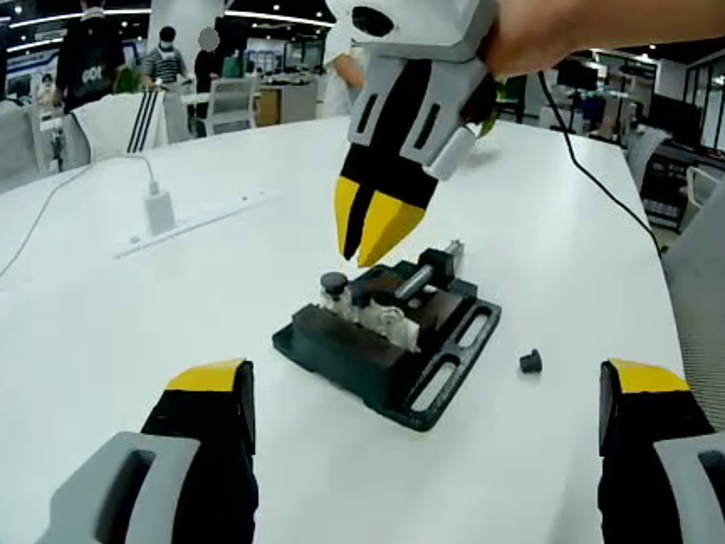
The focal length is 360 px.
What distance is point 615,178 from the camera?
0.744 m

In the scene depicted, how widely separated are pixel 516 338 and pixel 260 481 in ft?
0.738

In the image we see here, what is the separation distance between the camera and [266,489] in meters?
0.168

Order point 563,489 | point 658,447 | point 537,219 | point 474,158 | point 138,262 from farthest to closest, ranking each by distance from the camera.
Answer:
point 474,158, point 537,219, point 138,262, point 563,489, point 658,447

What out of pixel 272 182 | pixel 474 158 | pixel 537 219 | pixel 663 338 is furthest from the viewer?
pixel 474 158

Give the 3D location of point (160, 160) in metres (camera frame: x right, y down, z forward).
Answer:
(-0.526, -0.254, 0.767)

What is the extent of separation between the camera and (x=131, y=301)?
0.983 ft

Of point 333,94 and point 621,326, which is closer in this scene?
point 621,326

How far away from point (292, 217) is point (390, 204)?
322 millimetres

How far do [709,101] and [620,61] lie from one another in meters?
2.061

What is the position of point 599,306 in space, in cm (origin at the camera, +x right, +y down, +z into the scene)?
(24.0, 4.4, 30.6)

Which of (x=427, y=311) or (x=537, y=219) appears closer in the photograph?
(x=427, y=311)

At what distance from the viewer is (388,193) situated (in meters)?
0.187

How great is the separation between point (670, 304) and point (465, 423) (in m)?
0.298

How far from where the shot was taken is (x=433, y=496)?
0.166 meters

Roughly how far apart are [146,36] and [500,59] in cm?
681.7

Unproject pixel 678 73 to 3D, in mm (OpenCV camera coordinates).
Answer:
(5640, -3418, 3694)

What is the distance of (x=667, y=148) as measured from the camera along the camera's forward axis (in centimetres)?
184.5

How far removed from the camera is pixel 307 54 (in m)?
5.504

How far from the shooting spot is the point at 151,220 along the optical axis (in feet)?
1.315

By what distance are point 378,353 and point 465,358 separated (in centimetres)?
8.1

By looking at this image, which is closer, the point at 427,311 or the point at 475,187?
the point at 427,311

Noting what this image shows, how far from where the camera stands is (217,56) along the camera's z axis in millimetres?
3402
